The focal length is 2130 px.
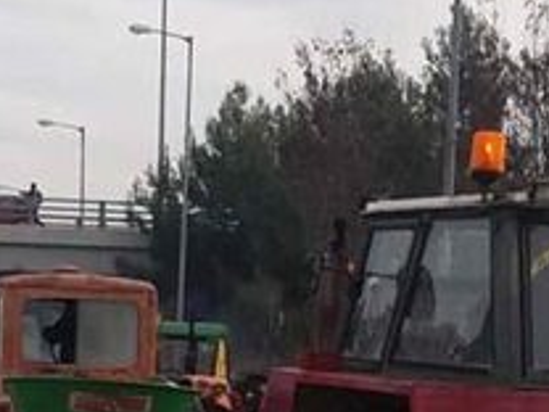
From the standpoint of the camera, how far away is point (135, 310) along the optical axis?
19.4m

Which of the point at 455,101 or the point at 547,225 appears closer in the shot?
the point at 547,225

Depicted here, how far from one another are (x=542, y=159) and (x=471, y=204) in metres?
24.5

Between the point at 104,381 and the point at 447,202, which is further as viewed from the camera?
the point at 104,381

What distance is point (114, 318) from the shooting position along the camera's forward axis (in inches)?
762

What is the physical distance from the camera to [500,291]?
8671 millimetres

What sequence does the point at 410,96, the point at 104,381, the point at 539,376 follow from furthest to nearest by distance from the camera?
the point at 410,96, the point at 104,381, the point at 539,376

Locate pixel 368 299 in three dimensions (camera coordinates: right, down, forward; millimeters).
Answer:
(424, 424, 9646)

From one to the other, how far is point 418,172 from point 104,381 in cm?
2464

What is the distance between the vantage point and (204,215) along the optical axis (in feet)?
192

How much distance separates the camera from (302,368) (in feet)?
31.7

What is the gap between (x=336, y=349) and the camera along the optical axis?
9.75 metres

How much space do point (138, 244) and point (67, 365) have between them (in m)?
45.4

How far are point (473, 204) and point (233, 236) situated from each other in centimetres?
4838

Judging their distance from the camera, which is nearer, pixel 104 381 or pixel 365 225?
pixel 365 225

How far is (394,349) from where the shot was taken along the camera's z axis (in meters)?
9.27

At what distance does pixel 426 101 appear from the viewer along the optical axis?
136 feet

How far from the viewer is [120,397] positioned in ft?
49.6

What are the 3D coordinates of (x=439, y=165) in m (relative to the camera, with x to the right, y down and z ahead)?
(2.89, -0.71, 37.44)

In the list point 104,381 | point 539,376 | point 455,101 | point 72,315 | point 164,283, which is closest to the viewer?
point 539,376

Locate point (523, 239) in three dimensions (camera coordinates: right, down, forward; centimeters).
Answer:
(102, 14, 877)

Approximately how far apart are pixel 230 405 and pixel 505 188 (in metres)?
6.13

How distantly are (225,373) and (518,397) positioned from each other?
20.0 metres
